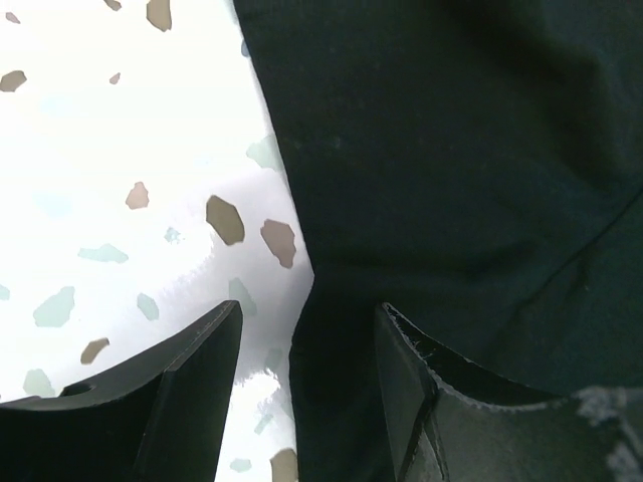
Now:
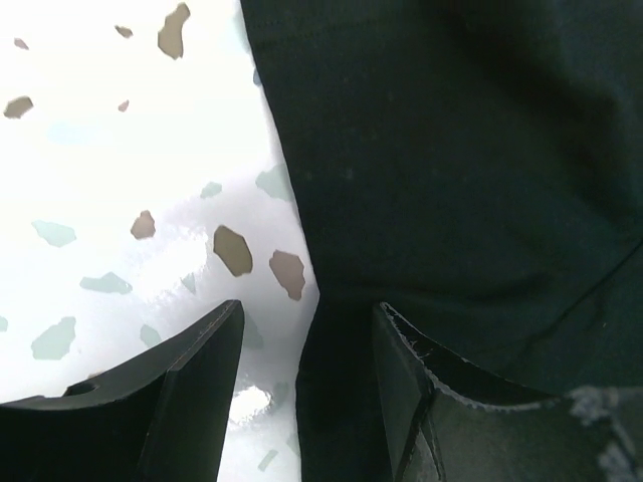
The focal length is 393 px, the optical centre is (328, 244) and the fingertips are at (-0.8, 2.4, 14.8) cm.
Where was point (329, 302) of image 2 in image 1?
[323, 283]
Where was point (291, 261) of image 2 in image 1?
[282, 229]
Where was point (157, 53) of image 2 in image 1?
[145, 25]
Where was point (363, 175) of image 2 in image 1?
[352, 144]
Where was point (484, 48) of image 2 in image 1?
[468, 13]
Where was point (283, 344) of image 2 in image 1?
[276, 311]
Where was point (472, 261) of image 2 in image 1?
[460, 230]
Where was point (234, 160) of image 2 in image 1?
[224, 131]
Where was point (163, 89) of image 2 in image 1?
[152, 62]
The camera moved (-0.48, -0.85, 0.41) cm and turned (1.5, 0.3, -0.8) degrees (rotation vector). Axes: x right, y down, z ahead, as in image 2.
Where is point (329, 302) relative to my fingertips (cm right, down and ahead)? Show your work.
In image 1: (323, 283)
Lens distortion: small
With the camera's turn undone = (323, 283) rotated by (-1.5, -0.3, 0.8) degrees = (320, 293)
Parallax in x = 320 - 329 = -9 px, too small to triangulate
Estimated depth ≈ 15.5 cm
Right of the camera = (x - centre x) * depth / focal length = (329 - 328) * 15.5 / 393 = 0.0 cm
Down from the camera = (y - centre y) * depth / focal length = (302 - 244) * 15.5 / 393 = 2.3 cm
Offset = (right, down, depth) - fingertips = (0.0, 2.3, 15.5) - (-0.8, 2.4, 14.8) = (0.8, -0.1, 0.7) cm
Is that point where the fingertips would close? maybe
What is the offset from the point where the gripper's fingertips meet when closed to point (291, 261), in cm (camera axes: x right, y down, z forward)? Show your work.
In image 1: (282, 229)
Lens distortion: small
With the camera's turn undone = (282, 229) rotated by (-1.5, -0.3, 0.8) degrees = (280, 239)
Parallax in y = 239 - 261 = -22 px
Pixels from centre = 239 - 244 = -5 px
Depth = (focal length * move down - pixels from centre * move ahead) / parallax = (393 * (-0.85) - (-5) * 0.41) / (-22) = (-334.05 - (-2.05)) / (-22) = -332 / (-22) = 15.1 cm
Right of the camera = (x - centre x) * depth / focal length = (291 - 328) * 15.1 / 393 = -1.4 cm
Down from the camera = (y - centre y) * depth / focal length = (261 - 244) * 15.1 / 393 = 0.7 cm
Offset = (right, down, depth) - fingertips = (-1.4, 0.7, 15.1) - (-0.8, 2.4, 14.8) = (-0.6, -1.7, 0.3) cm
Is that point where the fingertips would close? no
